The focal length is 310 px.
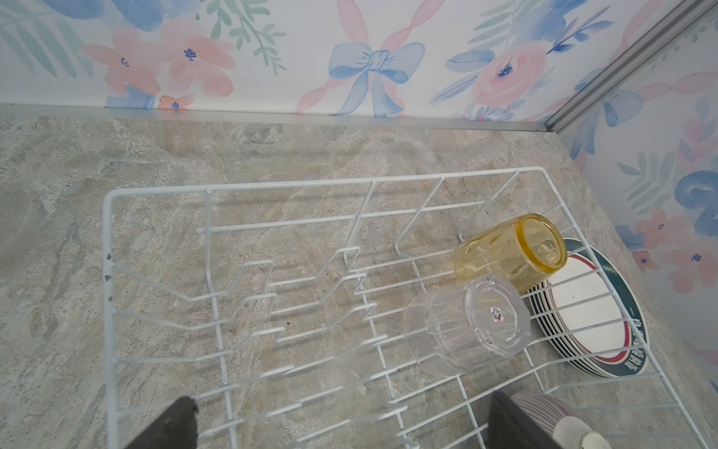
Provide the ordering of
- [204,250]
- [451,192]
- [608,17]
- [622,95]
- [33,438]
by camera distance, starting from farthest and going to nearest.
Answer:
[622,95] > [608,17] > [451,192] > [204,250] > [33,438]

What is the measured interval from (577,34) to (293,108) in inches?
18.87

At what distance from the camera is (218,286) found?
297 millimetres

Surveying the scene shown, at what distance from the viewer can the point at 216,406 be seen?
25.5 cm

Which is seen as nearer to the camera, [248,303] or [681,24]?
[248,303]

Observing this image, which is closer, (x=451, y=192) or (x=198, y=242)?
(x=198, y=242)

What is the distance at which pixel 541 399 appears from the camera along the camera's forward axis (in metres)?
0.325

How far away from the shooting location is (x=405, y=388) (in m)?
0.328

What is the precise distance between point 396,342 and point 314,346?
0.096 metres

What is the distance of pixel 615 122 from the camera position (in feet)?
2.188

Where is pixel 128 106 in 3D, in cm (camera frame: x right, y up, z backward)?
(-28.1, 13.4, -35.8)

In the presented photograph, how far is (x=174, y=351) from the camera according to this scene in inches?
10.18

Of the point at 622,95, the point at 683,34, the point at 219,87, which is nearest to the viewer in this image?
the point at 219,87

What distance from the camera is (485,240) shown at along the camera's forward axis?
36.4 centimetres

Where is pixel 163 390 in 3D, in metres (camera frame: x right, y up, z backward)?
(-0.166, -0.131, -0.244)

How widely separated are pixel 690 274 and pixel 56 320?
907mm

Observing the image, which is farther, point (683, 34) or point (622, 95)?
point (622, 95)

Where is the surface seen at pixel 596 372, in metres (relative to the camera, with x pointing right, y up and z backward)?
(0.295, -0.174, -0.403)

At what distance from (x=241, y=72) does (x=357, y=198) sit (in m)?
0.208

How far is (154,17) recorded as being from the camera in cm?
29.7

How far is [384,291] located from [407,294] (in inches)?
1.25

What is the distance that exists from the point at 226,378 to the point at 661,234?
2.550 ft

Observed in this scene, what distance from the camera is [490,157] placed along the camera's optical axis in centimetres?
57.4
